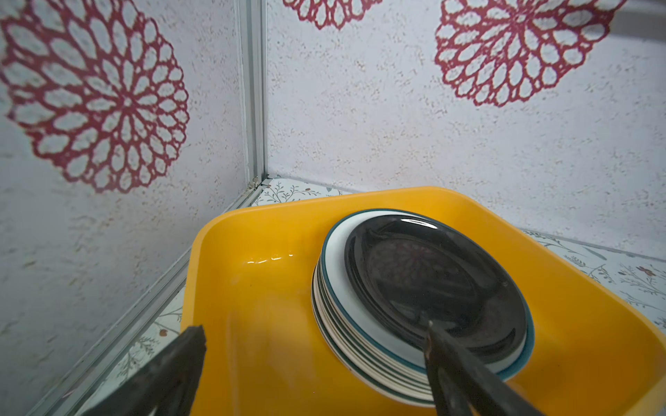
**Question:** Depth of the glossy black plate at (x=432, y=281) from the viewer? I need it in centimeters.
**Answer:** 22.0

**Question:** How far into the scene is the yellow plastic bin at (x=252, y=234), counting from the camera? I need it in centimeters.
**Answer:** 26.7

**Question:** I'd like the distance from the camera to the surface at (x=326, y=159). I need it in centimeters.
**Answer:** 48.1

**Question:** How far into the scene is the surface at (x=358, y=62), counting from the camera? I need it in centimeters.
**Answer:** 38.5

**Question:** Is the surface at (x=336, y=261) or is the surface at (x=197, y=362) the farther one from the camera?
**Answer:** surface at (x=336, y=261)

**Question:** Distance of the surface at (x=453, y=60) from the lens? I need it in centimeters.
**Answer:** 35.2

